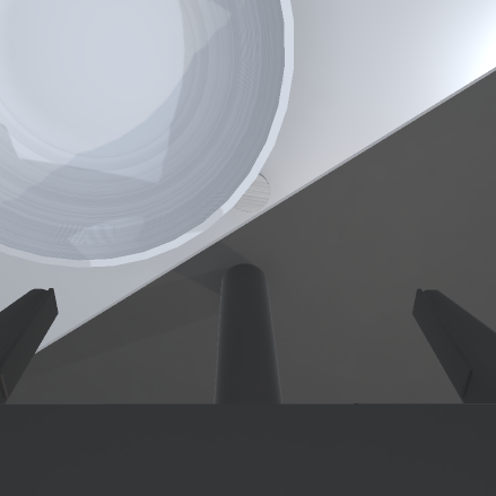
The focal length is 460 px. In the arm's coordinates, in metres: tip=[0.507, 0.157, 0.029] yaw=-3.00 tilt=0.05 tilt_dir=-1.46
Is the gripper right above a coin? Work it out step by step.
Coin: at (254, 196)
Where the gripper would land: (236, 193)
Error right in the picture ≈ 0.008 m
Error up in the picture ≈ -0.001 m
Picture right, in the arm's axes = (cos(yaw), sin(yaw)) = (cos(-3.00), sin(-3.00)) = (-0.990, -0.141)
Picture up, in the arm's axes = (-sin(yaw), cos(yaw)) = (0.141, -0.990)
Move = error right × picture right + error up × picture up = 0.008 × (-0.990, -0.141) + (-0.001) × (0.141, -0.990) = (-0.008, 0.000) m
Goal = tip + move = (0.507, 0.157) + (-0.008, 0.000) = (0.499, 0.157) m
Length of the move = √((-0.008)² + 0.000²) = 0.008 m
Lined up (within 0.02 m)? 0.008 < 0.02, so yes
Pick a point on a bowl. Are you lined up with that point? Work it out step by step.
Bowl: at (81, 94)
Where the gripper would land: (236, 193)
Error right in the picture ≈ -0.061 m
Error up in the picture ≈ 0.042 m
Picture right, in the arm's axes = (cos(yaw), sin(yaw)) = (cos(-3.00), sin(-3.00)) = (-0.990, -0.141)
Picture up, in the arm's axes = (-sin(yaw), cos(yaw)) = (0.141, -0.990)
Move = error right × picture right + error up × picture up = -0.061 × (-0.990, -0.141) + 0.042 × (0.141, -0.990) = (0.066, -0.033) m
Goal = tip + move = (0.507, 0.157) + (0.066, -0.033) = (0.573, 0.124) m
Length of the move = √(0.066² + (-0.033)²) = 0.074 m
Lined up (within 0.02 m)? 0.074 ≥ 0.02, so no
